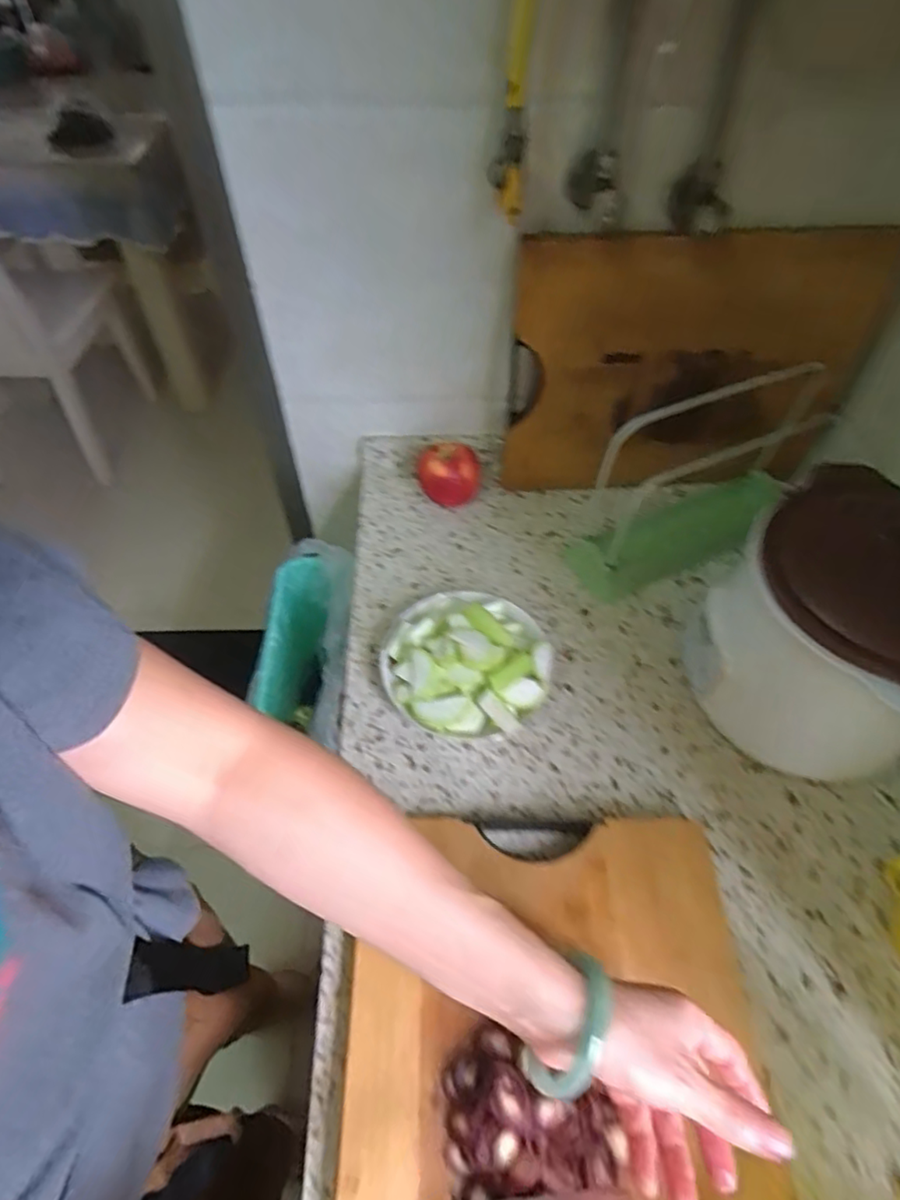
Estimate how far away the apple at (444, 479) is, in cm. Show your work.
Opposite edges: (448, 442), (448, 508)
Actual size ~ 8.4 cm
Apparent size = 508 - 442 = 66 px
Focal length ~ 610 px
Depth = focal length * actual size / apparent size = 610 * 8.4 / 66 = 77.6 cm
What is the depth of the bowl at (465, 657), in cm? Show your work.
Opposite edges: (378, 663), (553, 663)
Actual size ~ 17.8 cm
Apparent size = 553 - 378 = 175 px
Depth = focal length * actual size / apparent size = 610 * 17.8 / 175 = 62.0 cm
